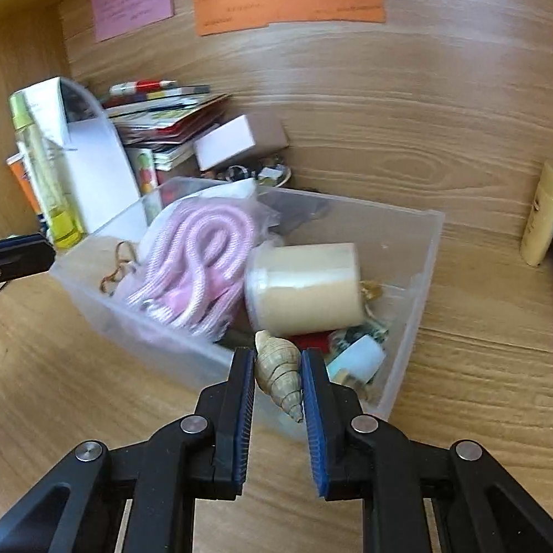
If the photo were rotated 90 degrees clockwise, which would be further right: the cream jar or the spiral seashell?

the cream jar

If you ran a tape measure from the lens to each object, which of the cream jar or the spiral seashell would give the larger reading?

the cream jar

